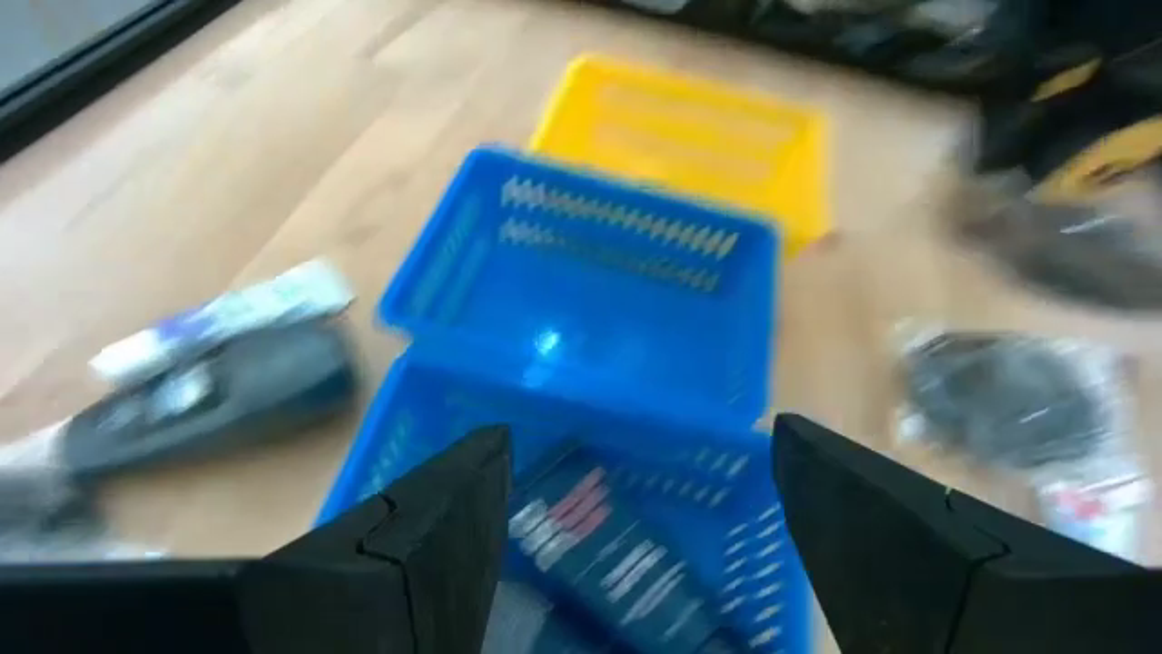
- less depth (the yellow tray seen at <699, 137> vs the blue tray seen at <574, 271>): the blue tray
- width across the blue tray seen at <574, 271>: 15 centimetres
